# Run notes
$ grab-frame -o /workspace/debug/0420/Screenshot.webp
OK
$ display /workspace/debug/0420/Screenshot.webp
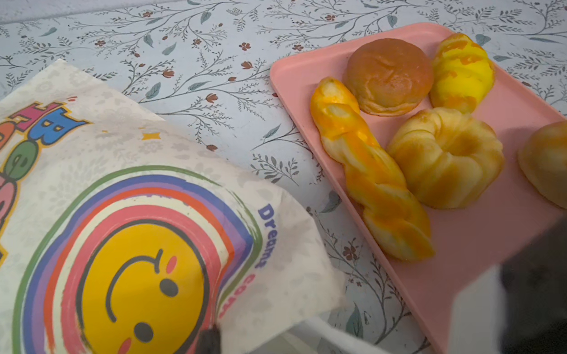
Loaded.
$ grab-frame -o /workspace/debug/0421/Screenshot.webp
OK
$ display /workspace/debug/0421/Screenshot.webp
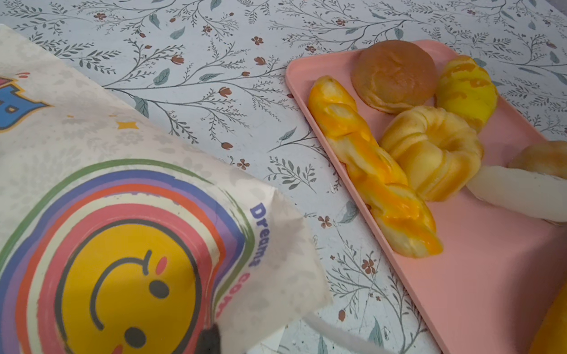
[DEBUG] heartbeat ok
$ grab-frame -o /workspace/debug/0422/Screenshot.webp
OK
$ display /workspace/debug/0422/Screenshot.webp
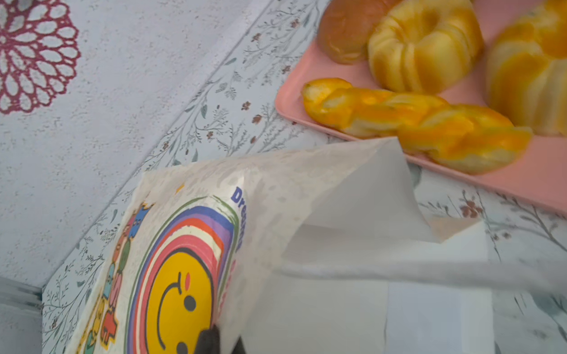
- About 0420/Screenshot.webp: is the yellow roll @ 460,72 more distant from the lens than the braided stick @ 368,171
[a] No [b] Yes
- b
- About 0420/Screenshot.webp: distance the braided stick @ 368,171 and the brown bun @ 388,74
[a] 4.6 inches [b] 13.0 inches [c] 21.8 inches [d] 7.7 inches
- a
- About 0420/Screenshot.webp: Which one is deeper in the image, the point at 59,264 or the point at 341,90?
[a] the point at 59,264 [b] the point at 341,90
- b
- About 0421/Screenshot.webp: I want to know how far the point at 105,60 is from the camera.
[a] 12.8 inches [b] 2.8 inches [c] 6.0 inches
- a
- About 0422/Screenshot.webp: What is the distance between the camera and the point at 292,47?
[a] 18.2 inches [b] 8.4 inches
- a
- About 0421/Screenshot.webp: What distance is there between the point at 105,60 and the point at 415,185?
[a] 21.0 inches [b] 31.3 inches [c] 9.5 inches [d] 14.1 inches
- d
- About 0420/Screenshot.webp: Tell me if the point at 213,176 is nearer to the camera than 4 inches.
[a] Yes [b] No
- b
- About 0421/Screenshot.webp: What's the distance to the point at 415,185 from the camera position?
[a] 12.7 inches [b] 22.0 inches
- a
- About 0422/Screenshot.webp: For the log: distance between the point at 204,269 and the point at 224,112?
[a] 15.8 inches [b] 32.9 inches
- a
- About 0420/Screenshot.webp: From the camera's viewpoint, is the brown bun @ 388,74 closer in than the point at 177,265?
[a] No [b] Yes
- a
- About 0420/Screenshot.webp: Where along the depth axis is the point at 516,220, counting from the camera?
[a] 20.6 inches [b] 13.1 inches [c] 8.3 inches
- b
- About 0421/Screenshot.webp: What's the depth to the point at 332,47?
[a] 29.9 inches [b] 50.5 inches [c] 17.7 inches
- c
